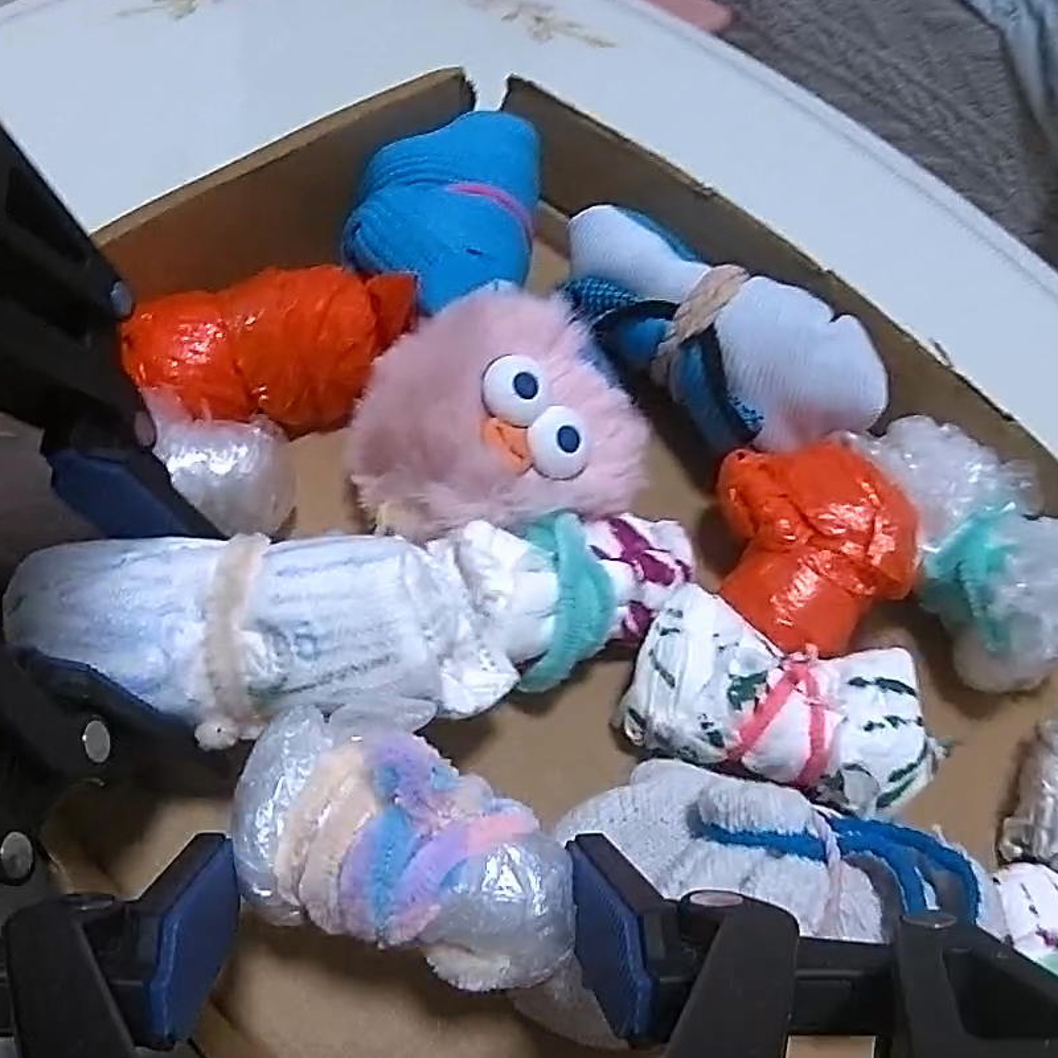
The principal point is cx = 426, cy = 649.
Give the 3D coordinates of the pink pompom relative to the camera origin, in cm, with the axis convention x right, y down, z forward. (0.7, -3.5, 20.5)
